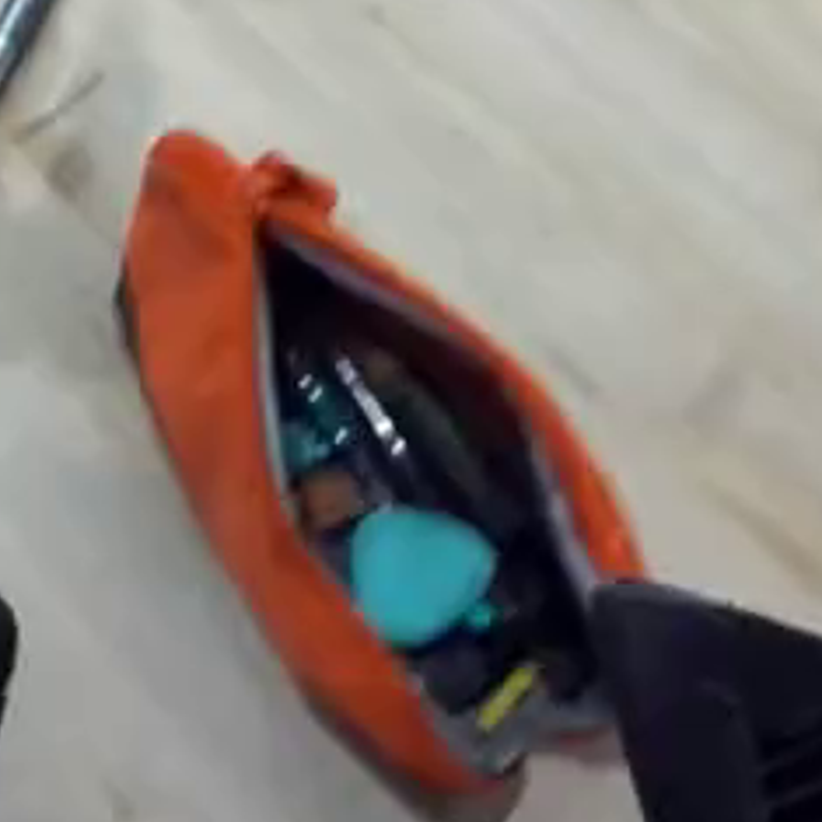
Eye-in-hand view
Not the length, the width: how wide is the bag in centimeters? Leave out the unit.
10
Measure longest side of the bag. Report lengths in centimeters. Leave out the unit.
22
